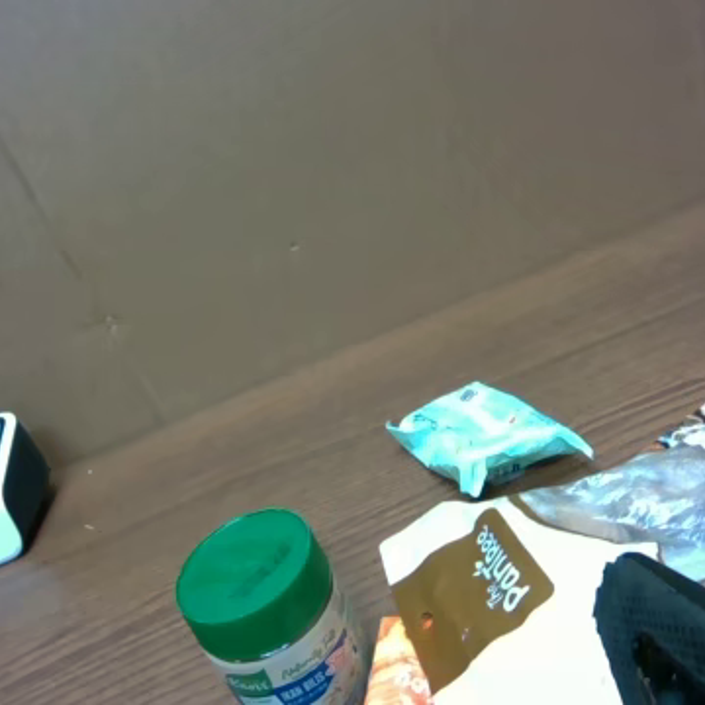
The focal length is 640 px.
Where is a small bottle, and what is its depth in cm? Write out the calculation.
Location: (263, 606)
Opposite edges: (207, 653), (340, 590)
Apparent size = √((340 − 207)² + (653 − 590)²) = 147 px
True size ≈ 6.1 cm
Depth = focal length × true size / apparent size = 640 × 6.1 / 147 = 26.6 cm
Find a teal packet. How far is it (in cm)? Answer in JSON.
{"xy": [476, 433], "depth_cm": 38.7}
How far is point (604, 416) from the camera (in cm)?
39.3
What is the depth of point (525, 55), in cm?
55.4
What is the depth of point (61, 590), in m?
0.467
